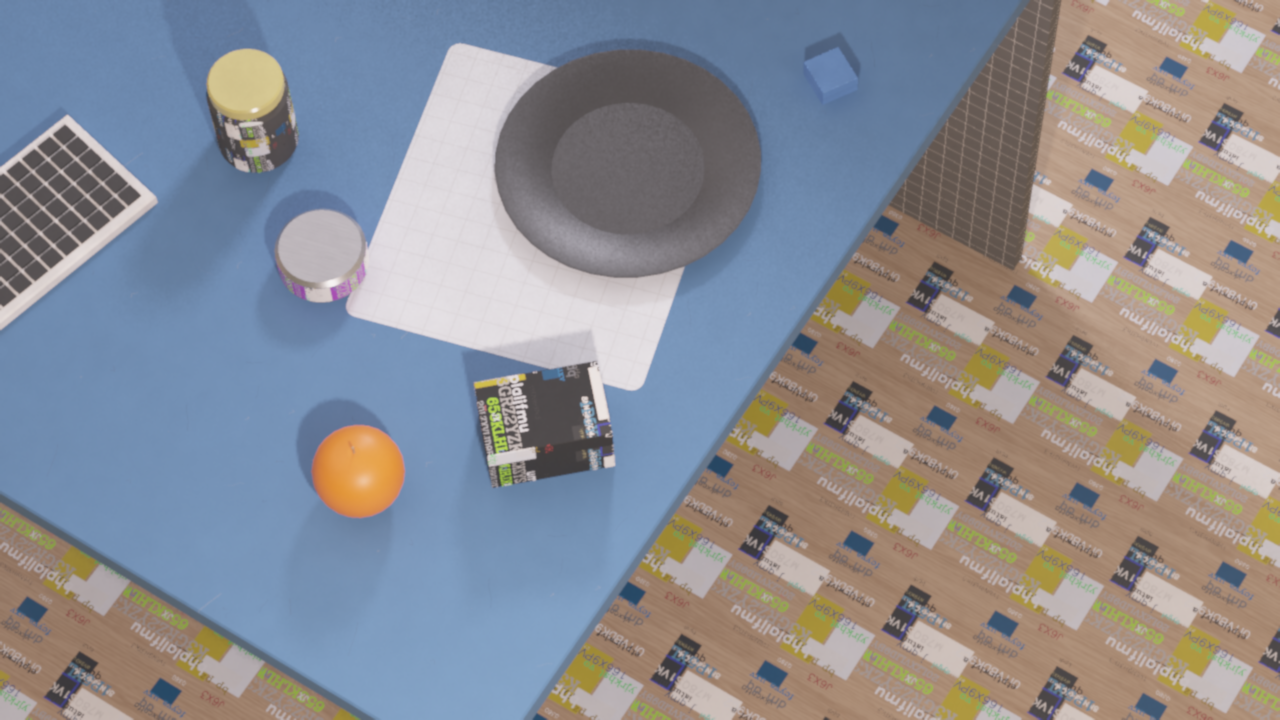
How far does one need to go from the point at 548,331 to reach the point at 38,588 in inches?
33.47

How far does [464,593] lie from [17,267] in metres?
0.537

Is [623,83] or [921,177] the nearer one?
[623,83]

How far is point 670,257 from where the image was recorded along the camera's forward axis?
3.093 meters

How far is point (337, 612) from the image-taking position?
9.678ft

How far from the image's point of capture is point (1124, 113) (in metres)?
3.889

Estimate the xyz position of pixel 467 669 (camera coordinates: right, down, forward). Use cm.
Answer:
(-15.1, 27.1, 292.1)

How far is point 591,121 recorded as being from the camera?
317.6 centimetres

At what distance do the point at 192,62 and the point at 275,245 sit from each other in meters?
0.245

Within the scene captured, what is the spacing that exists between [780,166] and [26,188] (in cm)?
71.1

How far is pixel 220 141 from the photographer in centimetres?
313.6

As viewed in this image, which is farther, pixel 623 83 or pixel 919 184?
pixel 919 184

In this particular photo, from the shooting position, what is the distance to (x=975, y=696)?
11.662 ft

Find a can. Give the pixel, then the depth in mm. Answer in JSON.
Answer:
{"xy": [322, 255], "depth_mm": 3079}

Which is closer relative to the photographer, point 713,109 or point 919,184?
point 713,109

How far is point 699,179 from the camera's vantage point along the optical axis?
314.3 cm

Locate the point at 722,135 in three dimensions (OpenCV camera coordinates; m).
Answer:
(0.078, -0.212, 3.157)

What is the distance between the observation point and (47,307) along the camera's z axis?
10.174 feet

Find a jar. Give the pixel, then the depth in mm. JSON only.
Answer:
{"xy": [251, 111], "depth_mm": 3069}
